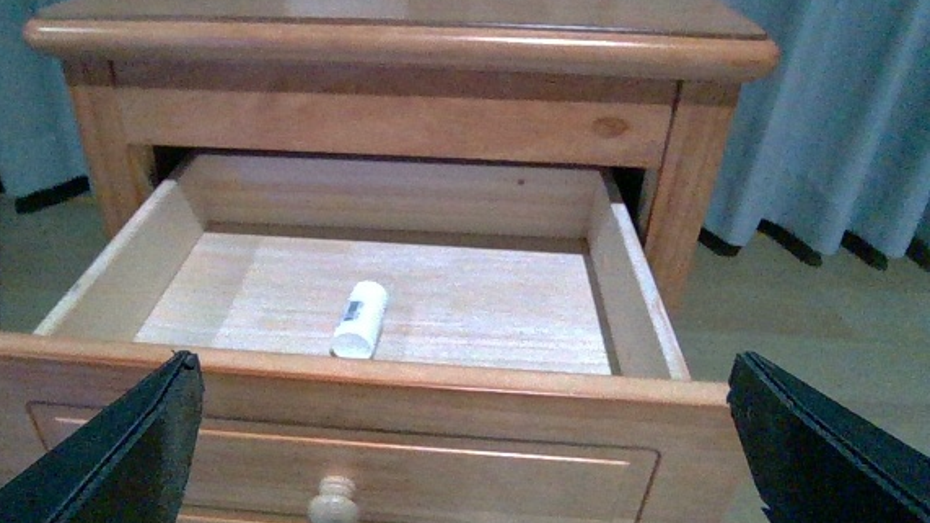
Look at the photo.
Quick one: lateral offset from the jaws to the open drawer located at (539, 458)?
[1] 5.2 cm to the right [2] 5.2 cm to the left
1
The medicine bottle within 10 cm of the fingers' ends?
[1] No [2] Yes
1
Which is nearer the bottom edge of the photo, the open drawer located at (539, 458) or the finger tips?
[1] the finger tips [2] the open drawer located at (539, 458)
2
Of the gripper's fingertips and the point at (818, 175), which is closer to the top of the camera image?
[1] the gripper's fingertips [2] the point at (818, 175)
2
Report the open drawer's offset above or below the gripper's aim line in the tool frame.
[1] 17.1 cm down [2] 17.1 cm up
1
